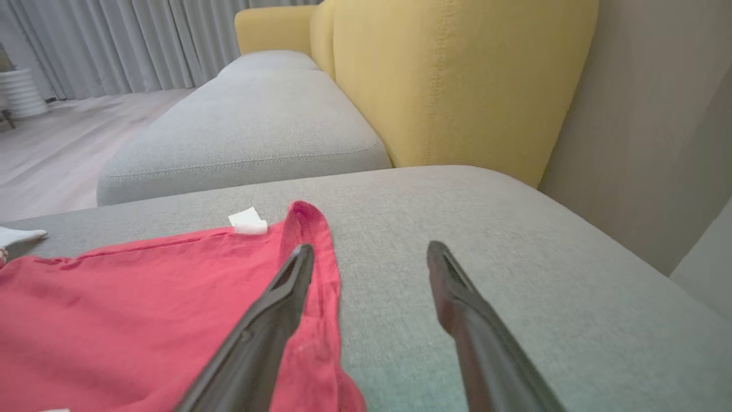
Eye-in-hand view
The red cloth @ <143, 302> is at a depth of 0.177 m.
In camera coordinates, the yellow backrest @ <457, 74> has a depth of 0.436 m.
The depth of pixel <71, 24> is 2.426 m.
